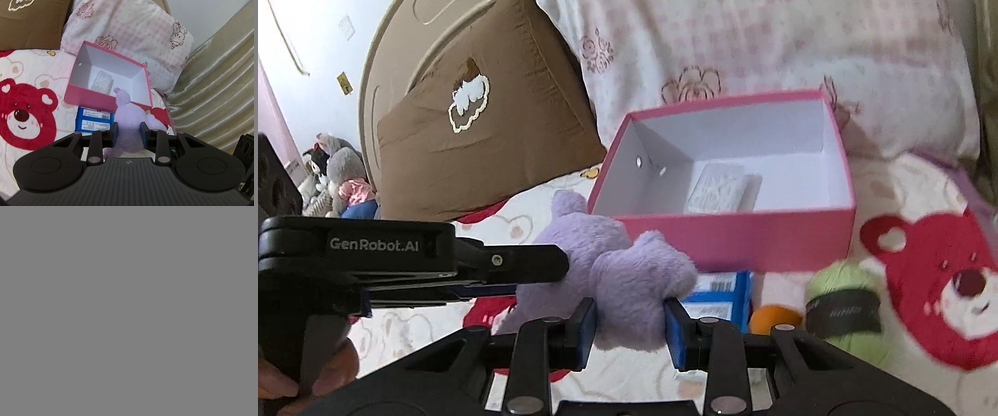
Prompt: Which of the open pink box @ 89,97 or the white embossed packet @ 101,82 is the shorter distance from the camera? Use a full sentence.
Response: Of the open pink box @ 89,97 and the white embossed packet @ 101,82, the shallower in depth is the open pink box.

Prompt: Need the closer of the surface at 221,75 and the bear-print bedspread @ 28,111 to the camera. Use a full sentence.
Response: The surface at 221,75 and the bear-print bedspread @ 28,111 differ in depth, and the closer of them is the bear-print bedspread @ 28,111.

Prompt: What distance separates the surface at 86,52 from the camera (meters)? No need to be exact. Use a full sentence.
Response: The image puts the surface at 86,52 at a depth of 0.41 metres.

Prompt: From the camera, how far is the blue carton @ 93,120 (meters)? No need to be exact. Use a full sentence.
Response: From the lens, the blue carton @ 93,120 is about 0.35 metres away.

